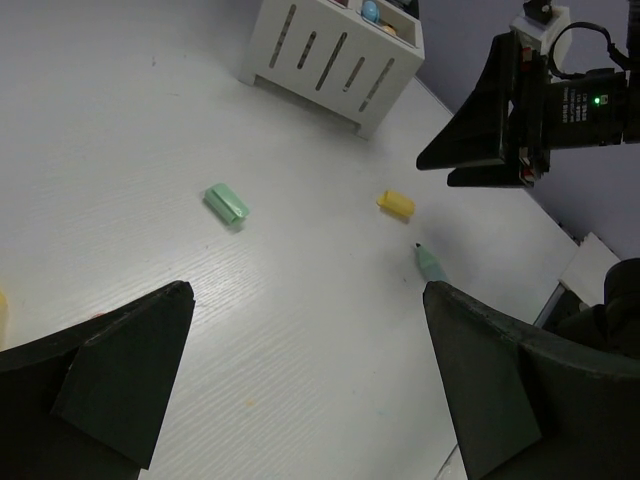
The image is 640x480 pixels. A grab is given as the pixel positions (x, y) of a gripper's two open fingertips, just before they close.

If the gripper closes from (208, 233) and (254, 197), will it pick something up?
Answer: Yes

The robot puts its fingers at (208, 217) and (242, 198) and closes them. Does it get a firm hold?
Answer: Yes

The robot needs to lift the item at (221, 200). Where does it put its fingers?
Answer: [[180, 186], [268, 225]]

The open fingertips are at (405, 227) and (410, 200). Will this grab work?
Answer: Yes

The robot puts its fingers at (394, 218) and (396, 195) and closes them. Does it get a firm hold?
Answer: Yes

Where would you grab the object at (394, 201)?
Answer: [[390, 224], [400, 190]]

